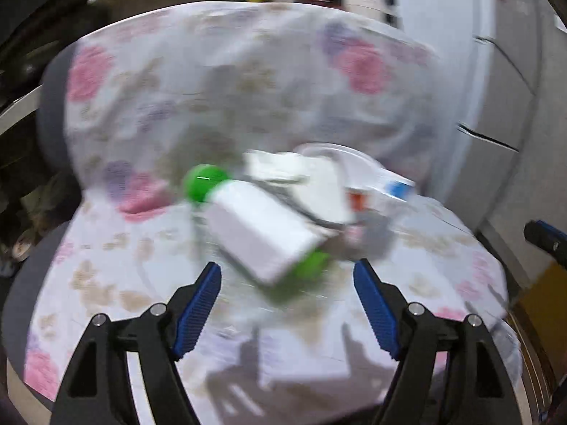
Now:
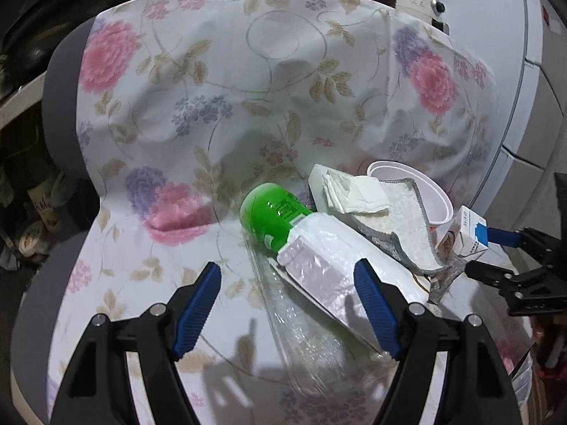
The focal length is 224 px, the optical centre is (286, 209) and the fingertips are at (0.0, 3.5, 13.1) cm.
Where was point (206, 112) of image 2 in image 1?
[161, 113]
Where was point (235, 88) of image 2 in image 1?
[181, 92]
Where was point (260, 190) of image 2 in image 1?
[197, 169]
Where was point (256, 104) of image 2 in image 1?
[197, 104]
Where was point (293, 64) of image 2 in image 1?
[225, 68]
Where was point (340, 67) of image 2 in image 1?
[266, 65]
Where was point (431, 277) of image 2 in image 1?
[338, 229]
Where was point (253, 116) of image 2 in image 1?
[195, 113]
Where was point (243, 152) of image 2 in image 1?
[190, 143]
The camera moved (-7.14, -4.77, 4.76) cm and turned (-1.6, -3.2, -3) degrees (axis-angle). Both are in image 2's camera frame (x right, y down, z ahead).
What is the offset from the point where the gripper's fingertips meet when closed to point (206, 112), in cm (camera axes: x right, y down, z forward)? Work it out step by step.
In image 1: (161, 113)
Lens distortion: too large to triangulate
Depth ≈ 23.0 cm
Right of the camera ≈ -9.3 cm
Down from the camera ≈ -11.3 cm
Offset = (right, down, depth) - fingertips = (-9.3, -11.3, 23.0) - (0.0, 3.5, 13.1) = (-9.3, -14.8, 9.9) cm
Is that point where the fingertips would close? no
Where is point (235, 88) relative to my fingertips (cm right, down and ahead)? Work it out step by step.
In image 1: (181, 92)
Lens distortion: too large to triangulate
Depth ≈ 22.1 cm
Right of the camera ≈ -5.8 cm
Down from the camera ≈ -13.6 cm
Offset = (right, down, depth) - fingertips = (-5.8, -13.6, 22.1) - (0.0, 3.5, 13.1) = (-5.8, -17.1, 9.0) cm
Is that point where the fingertips would close? no
